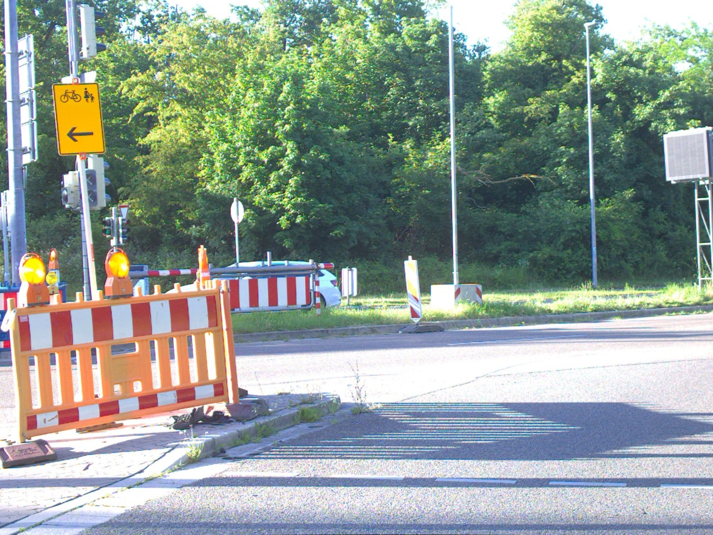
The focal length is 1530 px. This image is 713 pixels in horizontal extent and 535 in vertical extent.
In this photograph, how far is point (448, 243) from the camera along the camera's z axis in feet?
200

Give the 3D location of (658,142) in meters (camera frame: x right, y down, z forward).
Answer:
(12.91, -5.29, 65.09)

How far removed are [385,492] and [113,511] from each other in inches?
66.4

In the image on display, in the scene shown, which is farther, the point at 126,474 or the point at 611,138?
the point at 611,138

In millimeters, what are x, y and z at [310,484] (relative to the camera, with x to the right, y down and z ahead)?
(-294, 1374, 9726)

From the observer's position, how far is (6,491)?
9.61 m

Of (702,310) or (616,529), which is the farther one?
(702,310)

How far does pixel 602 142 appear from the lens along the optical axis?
206 ft

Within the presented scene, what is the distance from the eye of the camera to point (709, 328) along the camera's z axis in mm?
26341

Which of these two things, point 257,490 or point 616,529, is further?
point 257,490

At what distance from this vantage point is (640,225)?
198ft

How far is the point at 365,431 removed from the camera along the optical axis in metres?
12.3

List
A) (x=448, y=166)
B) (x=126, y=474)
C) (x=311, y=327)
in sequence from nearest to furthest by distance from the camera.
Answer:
(x=126, y=474) → (x=311, y=327) → (x=448, y=166)

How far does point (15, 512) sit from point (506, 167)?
55313 millimetres

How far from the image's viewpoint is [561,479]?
9.94 meters

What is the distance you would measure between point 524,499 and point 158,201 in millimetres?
51470

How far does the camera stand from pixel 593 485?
978 cm

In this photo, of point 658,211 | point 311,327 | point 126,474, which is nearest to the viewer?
point 126,474

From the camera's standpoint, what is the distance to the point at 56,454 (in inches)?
418

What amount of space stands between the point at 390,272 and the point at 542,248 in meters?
7.32

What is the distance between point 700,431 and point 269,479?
4.12 metres

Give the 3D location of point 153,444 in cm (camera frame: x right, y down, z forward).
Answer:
(-147, 127, 1105)

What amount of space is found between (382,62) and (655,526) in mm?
58491
